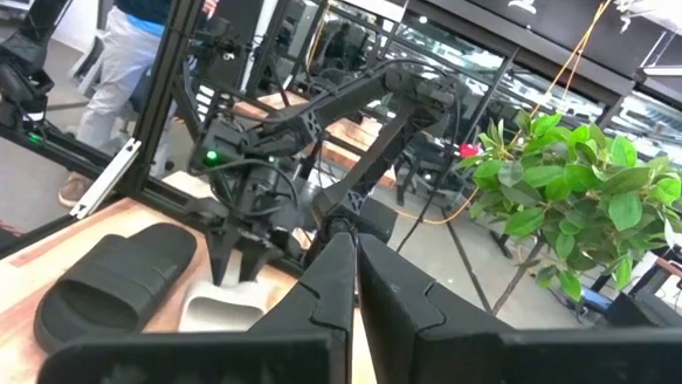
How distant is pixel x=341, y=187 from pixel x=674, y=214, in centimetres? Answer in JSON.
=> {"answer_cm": 40.9}
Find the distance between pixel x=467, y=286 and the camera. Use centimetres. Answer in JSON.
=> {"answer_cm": 325.9}
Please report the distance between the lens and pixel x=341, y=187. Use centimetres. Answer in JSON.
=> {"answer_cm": 62.8}
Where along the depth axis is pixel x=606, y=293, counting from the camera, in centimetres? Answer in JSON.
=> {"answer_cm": 392.4}
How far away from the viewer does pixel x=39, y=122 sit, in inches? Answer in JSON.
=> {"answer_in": 26.6}
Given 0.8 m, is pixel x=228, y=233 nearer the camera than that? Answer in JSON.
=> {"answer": true}
